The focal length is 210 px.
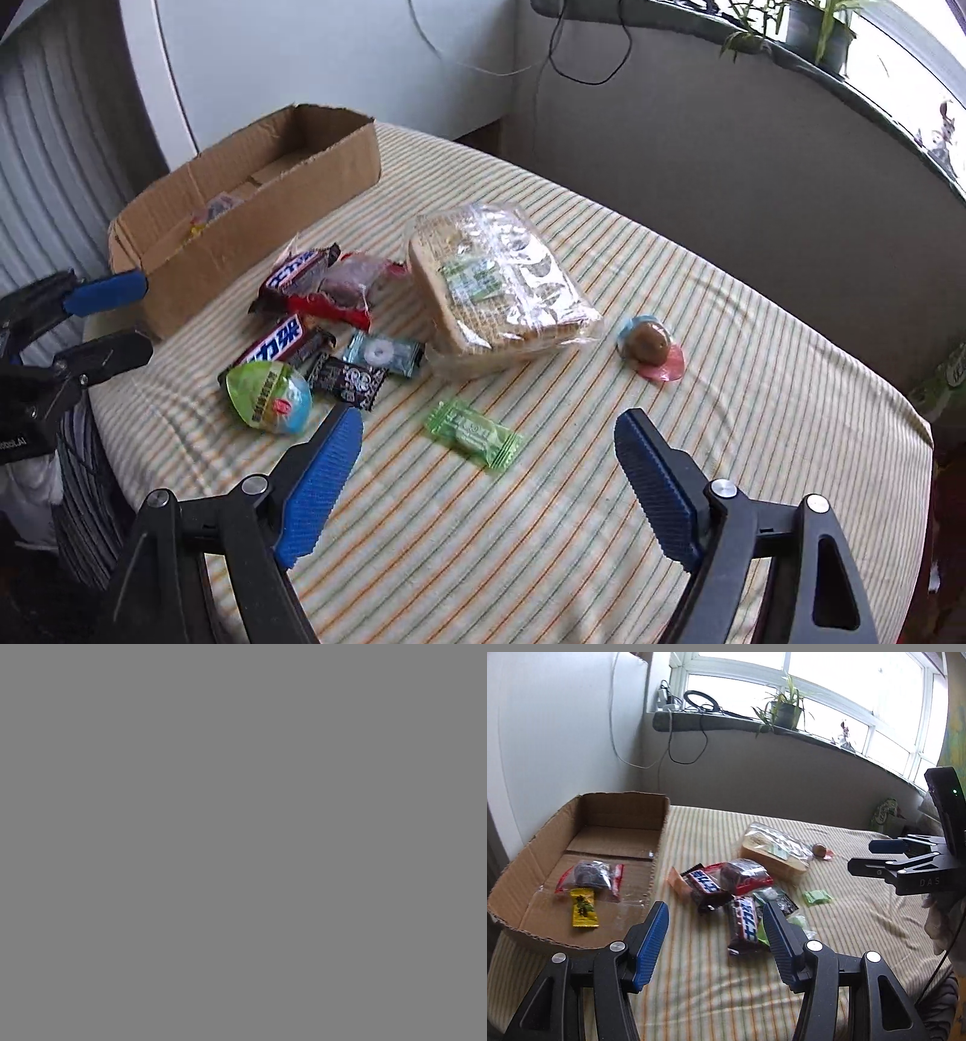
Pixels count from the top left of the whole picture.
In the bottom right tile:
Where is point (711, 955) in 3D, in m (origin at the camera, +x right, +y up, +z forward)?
(-0.014, -0.104, 0.181)

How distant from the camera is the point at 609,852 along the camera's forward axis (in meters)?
0.27

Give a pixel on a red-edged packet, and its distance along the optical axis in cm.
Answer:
(593, 876), 20.0 cm

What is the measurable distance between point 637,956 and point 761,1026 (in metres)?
0.14

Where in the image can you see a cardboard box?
(532, 856)

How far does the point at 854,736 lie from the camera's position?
4.445ft

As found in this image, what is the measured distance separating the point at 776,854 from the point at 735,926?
12.8 cm

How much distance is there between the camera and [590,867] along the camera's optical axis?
204mm

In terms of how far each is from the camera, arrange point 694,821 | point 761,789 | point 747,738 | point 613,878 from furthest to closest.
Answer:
point 761,789 > point 747,738 > point 694,821 > point 613,878

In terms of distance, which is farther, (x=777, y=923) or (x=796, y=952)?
(x=777, y=923)

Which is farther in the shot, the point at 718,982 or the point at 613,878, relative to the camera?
the point at 613,878

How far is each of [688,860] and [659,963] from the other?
157 mm

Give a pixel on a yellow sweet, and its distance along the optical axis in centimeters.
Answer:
(583, 908), 17.4 centimeters

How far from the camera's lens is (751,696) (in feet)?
3.93

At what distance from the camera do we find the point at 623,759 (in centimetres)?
53.7

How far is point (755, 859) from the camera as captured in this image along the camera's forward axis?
0.29m

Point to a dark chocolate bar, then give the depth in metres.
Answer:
[743,924], 0.197 metres

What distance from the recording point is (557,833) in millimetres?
232

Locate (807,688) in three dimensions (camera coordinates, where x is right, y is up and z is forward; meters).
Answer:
(0.609, 1.155, 1.129)

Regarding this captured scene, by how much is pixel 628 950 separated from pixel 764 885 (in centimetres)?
19.9

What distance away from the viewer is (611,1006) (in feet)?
0.14
